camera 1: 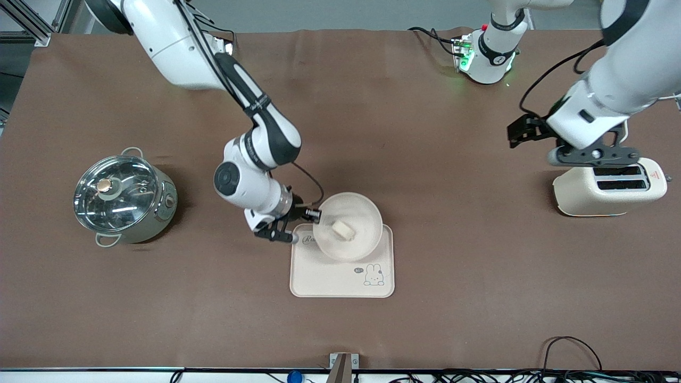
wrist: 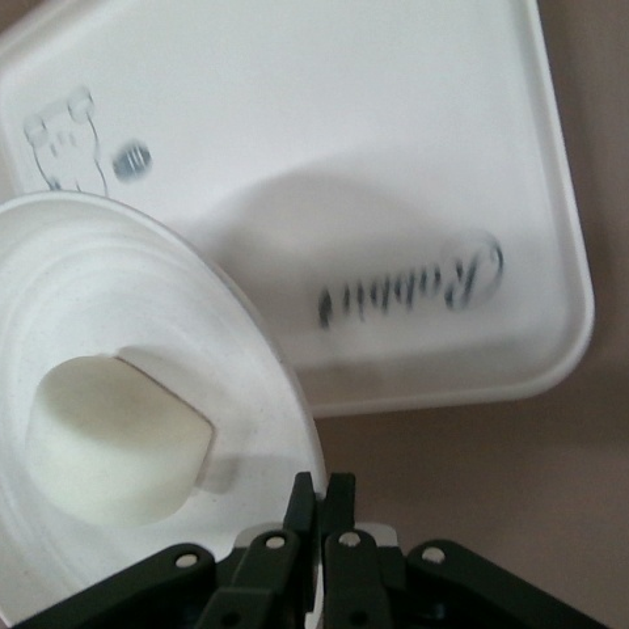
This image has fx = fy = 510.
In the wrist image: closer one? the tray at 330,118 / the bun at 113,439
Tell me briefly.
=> The bun is nearer.
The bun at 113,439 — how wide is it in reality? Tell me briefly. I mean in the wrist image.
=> 6.4 centimetres or so.
